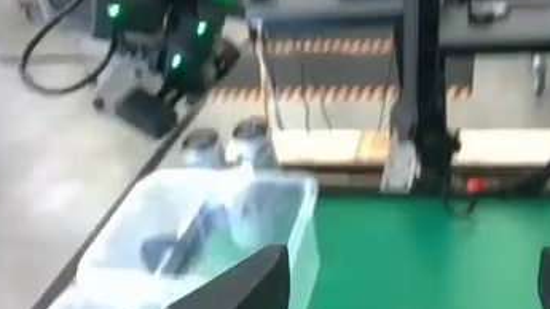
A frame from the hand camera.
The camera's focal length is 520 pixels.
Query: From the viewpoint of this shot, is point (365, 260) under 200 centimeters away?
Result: Yes
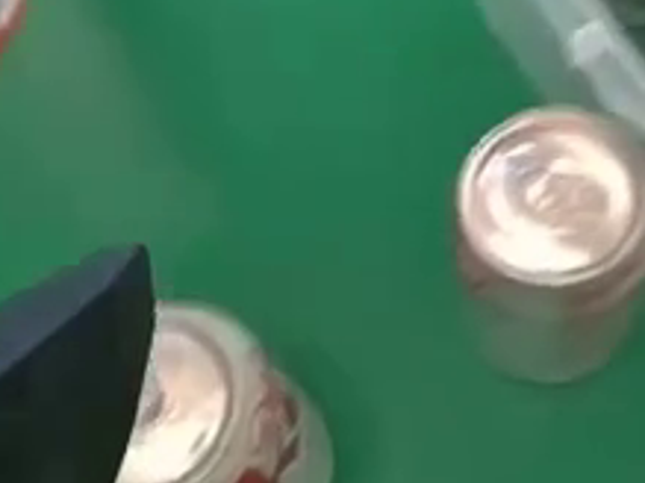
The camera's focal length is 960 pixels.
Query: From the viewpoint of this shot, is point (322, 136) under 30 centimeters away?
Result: No
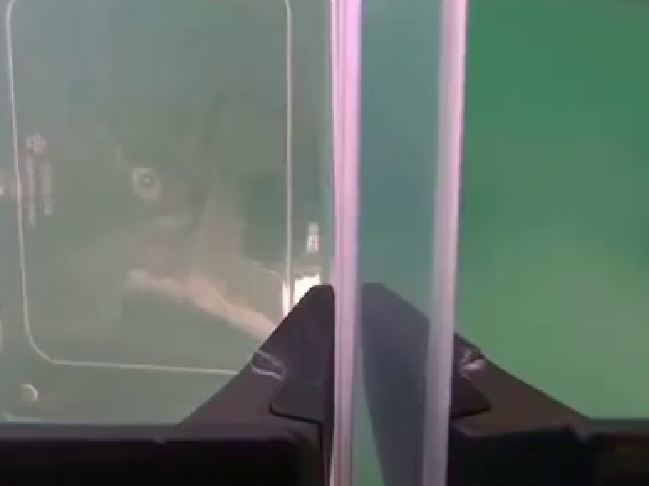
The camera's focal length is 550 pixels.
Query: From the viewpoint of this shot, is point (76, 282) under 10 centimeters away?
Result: No
